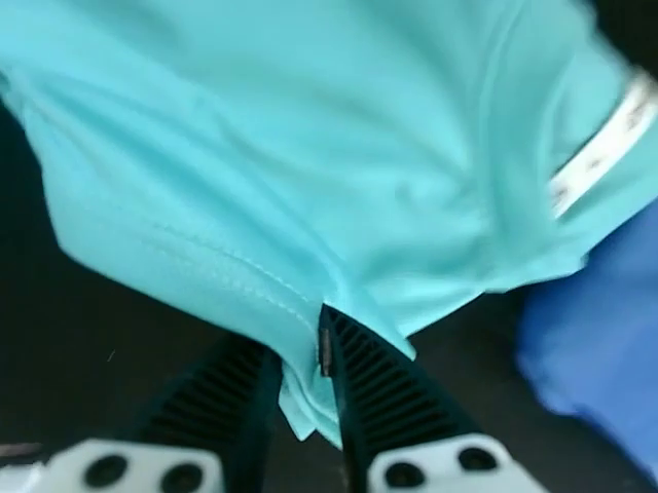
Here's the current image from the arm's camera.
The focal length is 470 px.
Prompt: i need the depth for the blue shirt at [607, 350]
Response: 16.2 centimetres

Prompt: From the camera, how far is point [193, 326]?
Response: 19.4 centimetres

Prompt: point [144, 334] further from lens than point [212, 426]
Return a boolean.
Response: true

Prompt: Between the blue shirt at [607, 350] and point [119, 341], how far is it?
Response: 18.6 centimetres

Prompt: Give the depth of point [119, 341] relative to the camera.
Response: 19.6 centimetres

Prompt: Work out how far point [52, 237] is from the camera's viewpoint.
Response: 17.6 centimetres

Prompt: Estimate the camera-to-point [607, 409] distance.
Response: 17.2 centimetres

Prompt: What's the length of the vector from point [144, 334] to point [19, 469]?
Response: 10.8 centimetres

